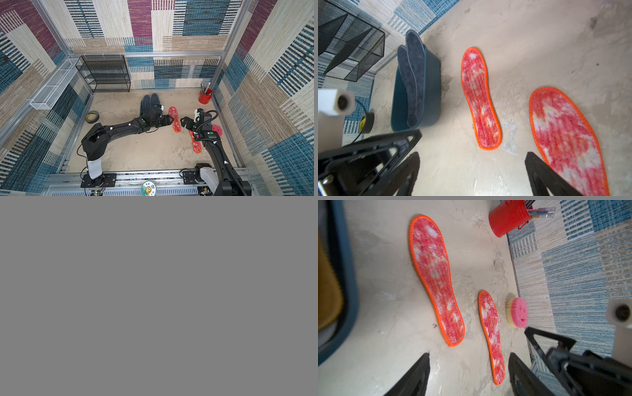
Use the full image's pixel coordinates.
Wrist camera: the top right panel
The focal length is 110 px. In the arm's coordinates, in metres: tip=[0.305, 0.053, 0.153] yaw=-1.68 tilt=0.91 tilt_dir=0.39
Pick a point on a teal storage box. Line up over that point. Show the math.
Teal storage box: pixel (431, 88)
Spot straight below the gripper: (512, 146)
Gap right in the image ≈ -0.198 m
Gap up in the image ≈ 0.133 m
Image right, in the arm's axes = (cos(yaw), sin(yaw)) = (cos(-1.68), sin(-1.68)) = (-0.109, -0.994)
Image up, in the arm's axes = (-sin(yaw), cos(yaw)) = (0.994, -0.109)
Move = gap right × image right + gap up × image up = -0.198 × (-0.109, -0.994) + 0.133 × (0.994, -0.109) = (0.154, 0.182) m
Goal = tip + move = (0.305, 0.053) + (0.154, 0.182) = (0.459, 0.235) m
Distance to move = √(0.154² + 0.182²) = 0.238 m
Lined up before moving (within 0.02 m)? 0.238 ≥ 0.02, so no
